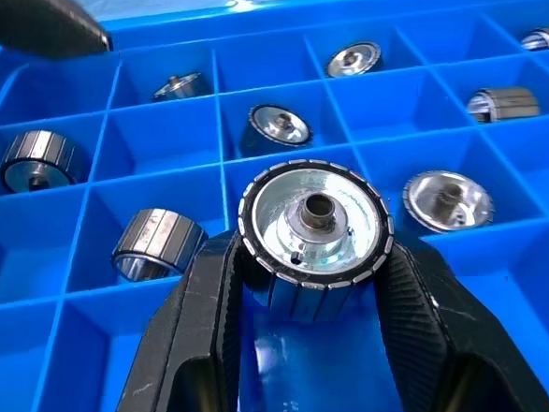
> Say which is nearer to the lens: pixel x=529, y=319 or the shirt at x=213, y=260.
I'd need a view that shows the shirt, and this one doesn't.
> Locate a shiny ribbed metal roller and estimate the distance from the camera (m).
x=314, y=224, 0.08 metres
